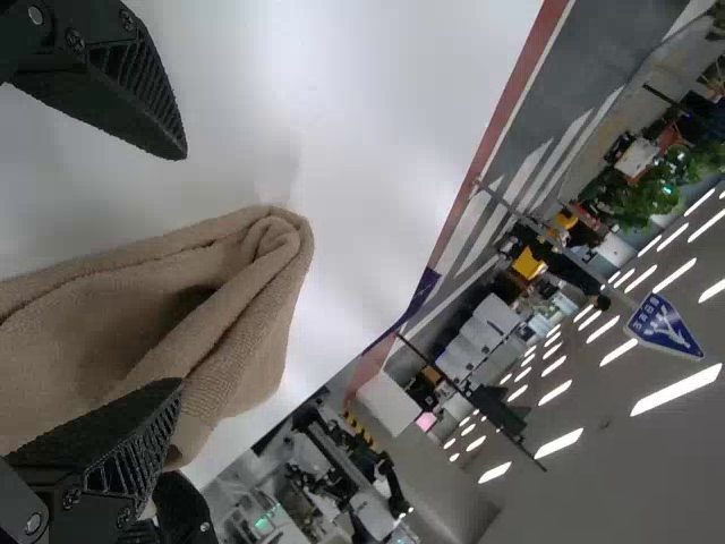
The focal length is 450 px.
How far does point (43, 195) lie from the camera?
19.4 cm

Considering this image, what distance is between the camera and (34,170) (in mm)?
184

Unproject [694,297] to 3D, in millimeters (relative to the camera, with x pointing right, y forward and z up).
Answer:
(4460, 5893, -399)

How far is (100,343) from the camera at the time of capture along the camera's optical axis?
0.270 meters

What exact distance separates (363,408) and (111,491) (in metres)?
6.975

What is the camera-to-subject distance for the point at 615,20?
343.7 centimetres

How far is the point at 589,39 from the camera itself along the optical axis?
327.4 cm

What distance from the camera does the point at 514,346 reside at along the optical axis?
380.67 inches

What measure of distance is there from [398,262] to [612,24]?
3.842m

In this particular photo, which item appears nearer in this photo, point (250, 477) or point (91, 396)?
point (91, 396)

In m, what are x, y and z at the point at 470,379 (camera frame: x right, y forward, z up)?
(2.287, 9.338, -2.341)

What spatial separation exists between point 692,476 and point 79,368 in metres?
4.847

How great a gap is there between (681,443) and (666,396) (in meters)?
0.825

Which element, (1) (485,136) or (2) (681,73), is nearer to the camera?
(1) (485,136)

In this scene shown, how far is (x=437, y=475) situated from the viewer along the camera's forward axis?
6521mm

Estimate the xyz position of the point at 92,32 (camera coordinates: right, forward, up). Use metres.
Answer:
(-0.070, 0.114, 0.061)

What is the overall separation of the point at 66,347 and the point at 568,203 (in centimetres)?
841.7

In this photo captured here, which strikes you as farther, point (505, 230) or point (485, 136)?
point (505, 230)

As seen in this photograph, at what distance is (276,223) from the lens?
315 mm

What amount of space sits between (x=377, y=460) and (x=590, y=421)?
399.0 cm

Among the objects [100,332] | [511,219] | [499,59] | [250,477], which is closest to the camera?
[100,332]

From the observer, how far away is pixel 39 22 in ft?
0.332

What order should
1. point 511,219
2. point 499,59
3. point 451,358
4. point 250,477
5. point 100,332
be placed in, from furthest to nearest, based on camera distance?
point 451,358
point 511,219
point 250,477
point 499,59
point 100,332
